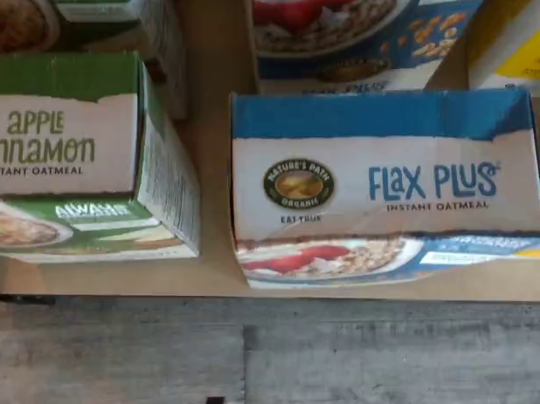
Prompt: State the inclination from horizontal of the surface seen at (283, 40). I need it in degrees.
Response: 85

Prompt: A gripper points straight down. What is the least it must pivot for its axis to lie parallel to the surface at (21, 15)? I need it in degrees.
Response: 10

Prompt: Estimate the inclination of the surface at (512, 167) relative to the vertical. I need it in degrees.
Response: 82

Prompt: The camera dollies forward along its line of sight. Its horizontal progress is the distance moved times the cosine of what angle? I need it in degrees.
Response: 81

